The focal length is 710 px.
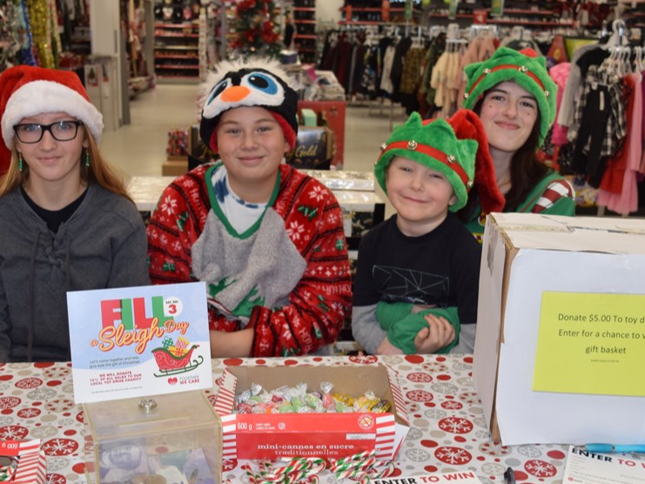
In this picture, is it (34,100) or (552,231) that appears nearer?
(552,231)

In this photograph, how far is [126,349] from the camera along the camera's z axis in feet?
3.46

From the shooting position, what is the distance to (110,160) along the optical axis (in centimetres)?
783

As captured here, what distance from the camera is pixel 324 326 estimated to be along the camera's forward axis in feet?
6.42

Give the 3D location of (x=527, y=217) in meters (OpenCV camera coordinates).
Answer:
(0.37, -0.04, 1.26)

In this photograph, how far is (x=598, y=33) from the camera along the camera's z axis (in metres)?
9.76

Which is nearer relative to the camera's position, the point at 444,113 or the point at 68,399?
the point at 68,399

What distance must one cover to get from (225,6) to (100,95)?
2.78 metres

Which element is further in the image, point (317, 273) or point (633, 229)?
point (317, 273)

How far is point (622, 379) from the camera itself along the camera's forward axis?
111 cm

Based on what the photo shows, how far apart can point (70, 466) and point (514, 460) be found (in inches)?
27.3

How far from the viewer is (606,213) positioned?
6146 mm

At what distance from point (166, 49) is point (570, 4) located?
9.85 metres

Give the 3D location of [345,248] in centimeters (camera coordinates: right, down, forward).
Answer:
(7, 2, 204)

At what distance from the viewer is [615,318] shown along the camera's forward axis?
109 cm

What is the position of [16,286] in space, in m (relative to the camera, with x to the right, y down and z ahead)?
(-0.77, 0.11, 1.79)

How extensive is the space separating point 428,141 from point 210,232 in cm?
66

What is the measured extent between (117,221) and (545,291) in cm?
118

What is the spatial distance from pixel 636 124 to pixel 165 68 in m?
14.8

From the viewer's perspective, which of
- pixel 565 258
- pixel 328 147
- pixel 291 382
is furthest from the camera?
pixel 328 147

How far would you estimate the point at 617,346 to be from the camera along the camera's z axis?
1.09 m

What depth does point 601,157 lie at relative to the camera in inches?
198

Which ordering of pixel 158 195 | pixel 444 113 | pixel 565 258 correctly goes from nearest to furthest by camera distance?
pixel 565 258, pixel 158 195, pixel 444 113
